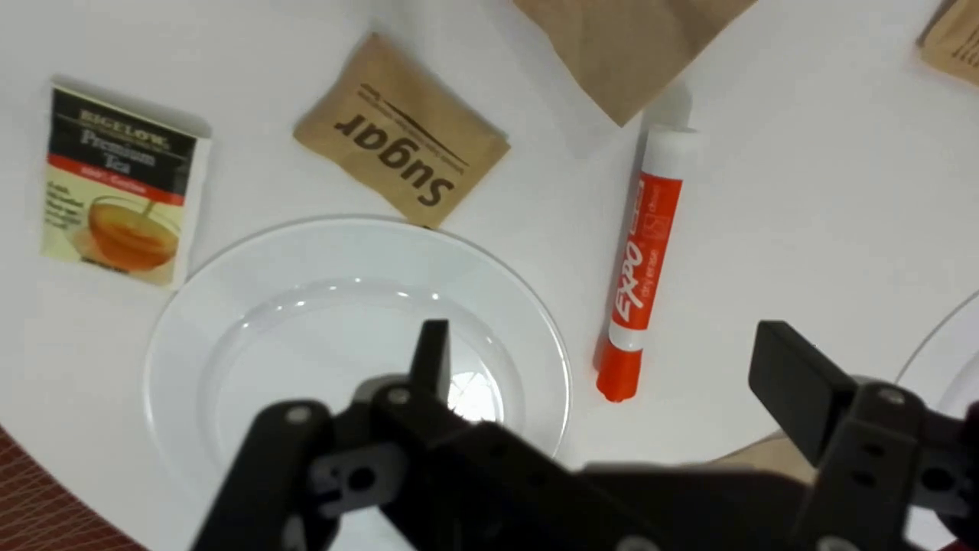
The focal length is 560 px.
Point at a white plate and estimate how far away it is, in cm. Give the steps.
Position in the image: (352, 249)
Opposite edges: (144, 405), (545, 308)
Span in pixels = √((545 - 144)² + (405 - 308)²) = 413 px
Actual span ≈ 17.4 cm
Depth = focal length · actual span / span in pixels = 560 · 17.4 / 413 = 23.6 cm
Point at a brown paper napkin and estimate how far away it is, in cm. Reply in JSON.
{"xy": [635, 46], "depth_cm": 18.3}
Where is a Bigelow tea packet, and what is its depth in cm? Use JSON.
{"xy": [118, 184], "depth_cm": 19.7}
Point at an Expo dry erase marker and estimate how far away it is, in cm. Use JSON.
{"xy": [646, 256], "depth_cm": 21.5}
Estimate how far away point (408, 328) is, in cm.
23.5
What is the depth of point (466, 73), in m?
0.20
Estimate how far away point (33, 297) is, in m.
0.21
